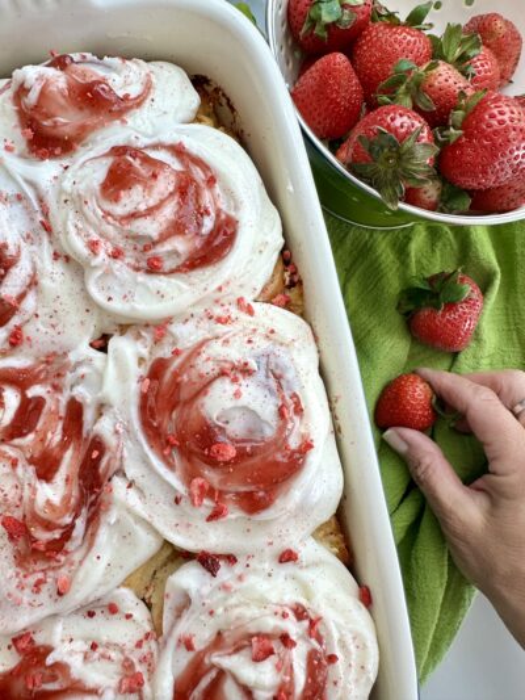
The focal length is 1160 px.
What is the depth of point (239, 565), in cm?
49.8
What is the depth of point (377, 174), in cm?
54.8
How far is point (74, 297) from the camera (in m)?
0.512
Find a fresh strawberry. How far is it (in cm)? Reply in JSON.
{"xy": [391, 151], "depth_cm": 53.6}
